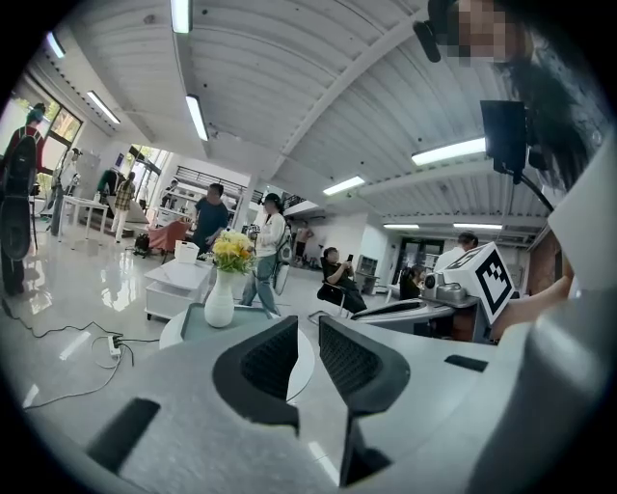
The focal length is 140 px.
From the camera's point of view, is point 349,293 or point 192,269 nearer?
point 192,269

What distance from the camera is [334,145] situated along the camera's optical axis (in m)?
2.276

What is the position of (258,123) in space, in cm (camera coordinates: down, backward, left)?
(-215.4, -202.5, 87.5)

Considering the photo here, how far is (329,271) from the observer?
196.2cm

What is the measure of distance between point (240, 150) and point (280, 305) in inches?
142.04

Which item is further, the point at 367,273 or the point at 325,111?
the point at 367,273

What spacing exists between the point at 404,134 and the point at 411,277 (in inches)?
79.93

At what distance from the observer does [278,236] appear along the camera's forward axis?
156.9 cm

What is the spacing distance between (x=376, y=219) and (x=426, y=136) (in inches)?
138.76

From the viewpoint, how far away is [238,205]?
3383 mm

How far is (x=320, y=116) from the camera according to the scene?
5.571 ft

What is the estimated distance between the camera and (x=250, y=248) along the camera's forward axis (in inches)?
19.24

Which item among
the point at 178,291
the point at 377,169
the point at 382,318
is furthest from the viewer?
the point at 377,169

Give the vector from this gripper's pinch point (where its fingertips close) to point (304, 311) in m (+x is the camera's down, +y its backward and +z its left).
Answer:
(1.080, -2.280, 0.089)

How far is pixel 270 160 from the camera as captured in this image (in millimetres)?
3272

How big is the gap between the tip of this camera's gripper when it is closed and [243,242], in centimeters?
42.3

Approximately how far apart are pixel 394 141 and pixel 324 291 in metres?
2.502

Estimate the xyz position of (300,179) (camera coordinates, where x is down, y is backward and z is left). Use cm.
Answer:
(-192.5, -402.1, 24.8)

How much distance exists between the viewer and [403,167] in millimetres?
2214

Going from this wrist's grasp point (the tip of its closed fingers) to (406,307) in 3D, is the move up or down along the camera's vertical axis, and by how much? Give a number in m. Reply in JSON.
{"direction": "down", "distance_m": 0.034}

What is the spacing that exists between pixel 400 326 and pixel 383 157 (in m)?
2.907

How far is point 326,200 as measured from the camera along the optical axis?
4790mm

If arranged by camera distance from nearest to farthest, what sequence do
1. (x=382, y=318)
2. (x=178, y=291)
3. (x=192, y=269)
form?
(x=382, y=318) < (x=178, y=291) < (x=192, y=269)

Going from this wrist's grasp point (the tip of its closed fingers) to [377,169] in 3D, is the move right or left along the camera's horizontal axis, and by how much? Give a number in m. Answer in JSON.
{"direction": "right", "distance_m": 1.369}

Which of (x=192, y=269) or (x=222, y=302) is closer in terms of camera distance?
(x=222, y=302)

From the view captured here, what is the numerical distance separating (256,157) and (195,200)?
73.54 inches

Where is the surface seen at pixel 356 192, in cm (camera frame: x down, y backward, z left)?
(-136.4, -349.2, -120.9)
